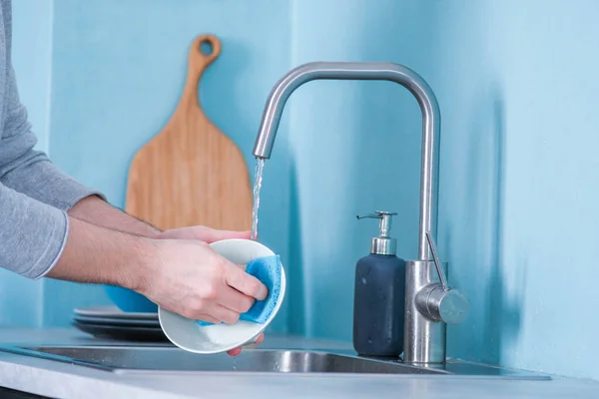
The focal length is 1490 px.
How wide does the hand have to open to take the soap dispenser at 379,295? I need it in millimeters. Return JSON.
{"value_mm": 62}
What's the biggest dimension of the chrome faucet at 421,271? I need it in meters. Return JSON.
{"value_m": 0.375}
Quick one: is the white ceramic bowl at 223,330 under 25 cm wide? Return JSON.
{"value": true}
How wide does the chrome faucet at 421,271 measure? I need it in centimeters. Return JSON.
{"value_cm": 21.2}
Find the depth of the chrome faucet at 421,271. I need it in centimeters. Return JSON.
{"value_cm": 175.7}
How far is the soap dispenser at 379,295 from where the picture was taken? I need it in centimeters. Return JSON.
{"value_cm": 183.8}
